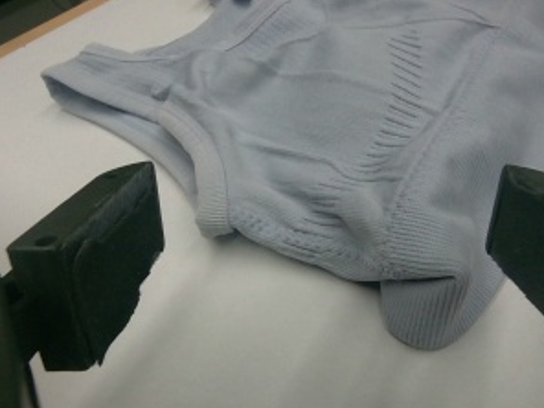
Question: Which is at a greater distance from the camera, the spot at pixel x=399, y=146 or the spot at pixel x=445, y=309?
(A) the spot at pixel x=399, y=146
(B) the spot at pixel x=445, y=309
Answer: A

Question: Compute the depth difference, the spot at pixel x=453, y=291 minus the spot at pixel x=519, y=252.
(A) 2.8 centimetres
(B) 5.0 centimetres
Answer: A

Question: Is the spot at pixel x=85, y=129 or is the spot at pixel x=355, y=342 the farther one from the camera?
(A) the spot at pixel x=355, y=342
(B) the spot at pixel x=85, y=129
Answer: B

Question: I'd like the distance from the camera to the spot at pixel x=114, y=263.
(A) 0.8 centimetres
(B) 3.6 centimetres
(C) 7.9 centimetres
(D) 1.6 centimetres
Answer: C

Question: Find the distance between the spot at pixel x=114, y=263 and the spot at pixel x=445, y=309.
(A) 16.8 centimetres
(B) 4.9 centimetres
(C) 9.1 centimetres
(D) 2.7 centimetres
Answer: C

Question: How far from the spot at pixel x=355, y=342 is the spot at pixel x=453, y=291?
(A) 1.1 centimetres
(B) 0.6 centimetres
(C) 2.0 centimetres
(D) 3.9 centimetres
Answer: D

